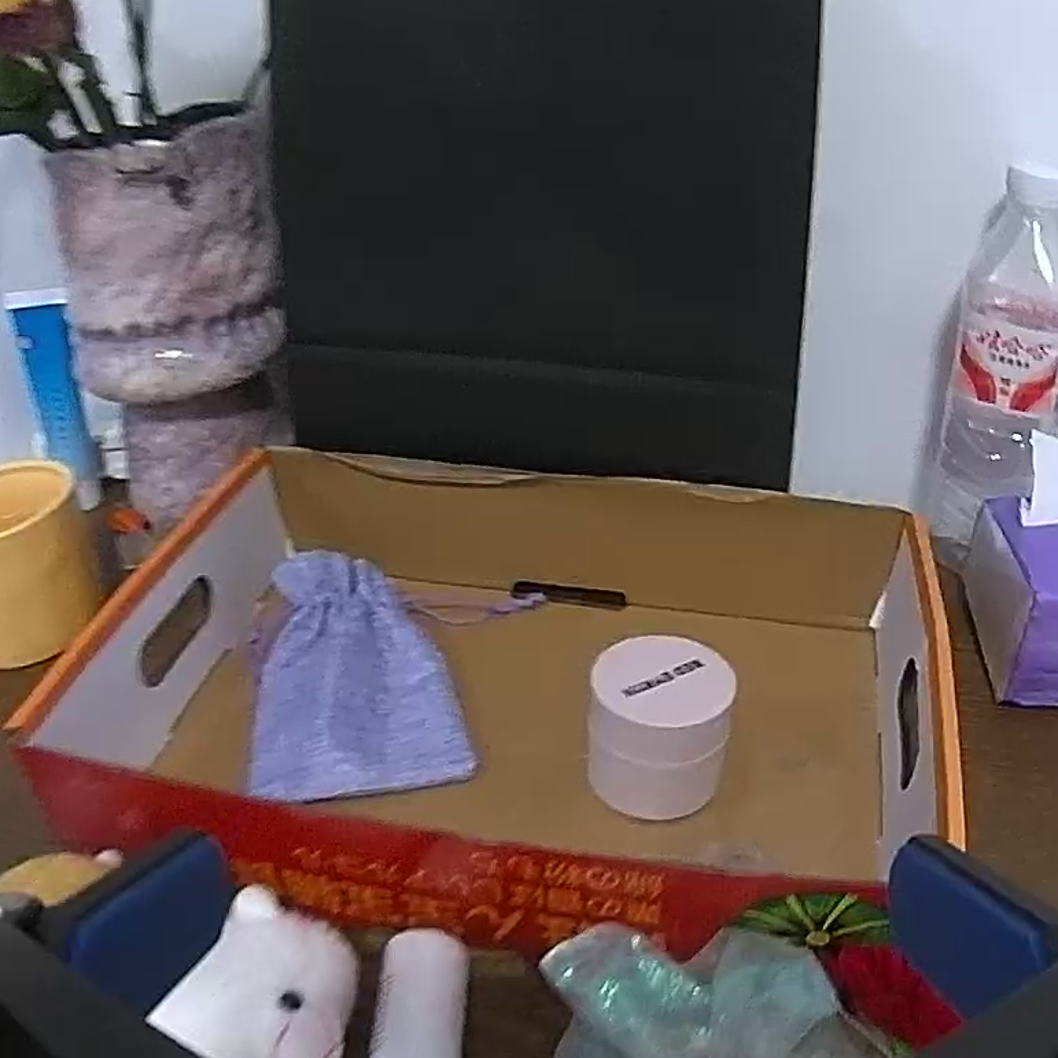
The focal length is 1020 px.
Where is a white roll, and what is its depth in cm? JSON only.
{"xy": [417, 1025], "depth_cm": 29.1}
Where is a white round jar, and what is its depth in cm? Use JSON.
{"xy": [660, 710], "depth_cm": 37.2}
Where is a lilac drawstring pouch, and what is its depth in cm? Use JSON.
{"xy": [356, 696], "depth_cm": 43.7}
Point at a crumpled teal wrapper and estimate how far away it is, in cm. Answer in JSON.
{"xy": [671, 1012], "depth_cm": 27.5}
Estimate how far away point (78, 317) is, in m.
0.502
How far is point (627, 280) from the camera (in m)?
0.430
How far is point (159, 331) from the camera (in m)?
0.501
